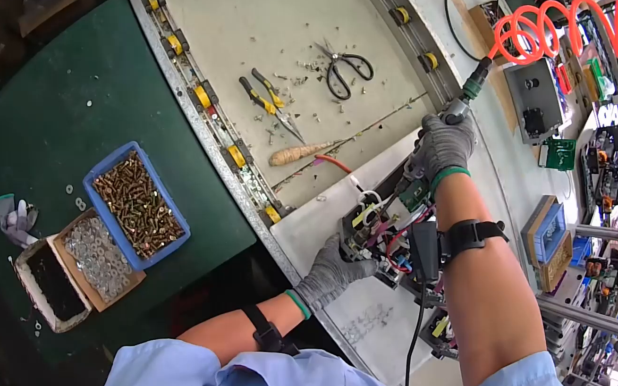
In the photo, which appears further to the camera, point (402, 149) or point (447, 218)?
point (402, 149)

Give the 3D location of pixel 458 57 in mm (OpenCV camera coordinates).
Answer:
(410, -366, 650)

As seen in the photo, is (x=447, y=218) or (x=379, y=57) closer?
(x=447, y=218)

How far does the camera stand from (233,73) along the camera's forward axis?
0.59 meters

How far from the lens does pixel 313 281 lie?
0.44 meters

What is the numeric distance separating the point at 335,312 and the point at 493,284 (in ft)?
1.40

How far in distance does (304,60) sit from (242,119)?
0.20m

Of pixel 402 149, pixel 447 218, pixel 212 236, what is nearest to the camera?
pixel 447 218

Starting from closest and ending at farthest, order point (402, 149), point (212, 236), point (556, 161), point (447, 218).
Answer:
point (447, 218), point (212, 236), point (402, 149), point (556, 161)

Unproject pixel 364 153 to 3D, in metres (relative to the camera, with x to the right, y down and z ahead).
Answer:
(0.133, -0.093, 0.677)

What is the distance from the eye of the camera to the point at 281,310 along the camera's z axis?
1.304ft

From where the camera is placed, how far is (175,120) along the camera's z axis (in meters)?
0.49

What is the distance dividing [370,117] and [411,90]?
153 mm

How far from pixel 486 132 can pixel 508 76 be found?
244 mm

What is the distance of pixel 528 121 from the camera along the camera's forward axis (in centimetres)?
71.6

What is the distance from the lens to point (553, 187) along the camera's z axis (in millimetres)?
805

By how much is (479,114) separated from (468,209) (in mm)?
525

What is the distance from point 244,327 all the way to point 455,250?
286 mm

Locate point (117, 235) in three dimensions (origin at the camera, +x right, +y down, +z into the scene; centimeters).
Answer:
(-33.9, 7.9, 42.9)

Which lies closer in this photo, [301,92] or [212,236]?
[212,236]

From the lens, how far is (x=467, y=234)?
282 millimetres

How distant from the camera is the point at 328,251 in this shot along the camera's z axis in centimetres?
48.0

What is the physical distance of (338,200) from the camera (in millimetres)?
591
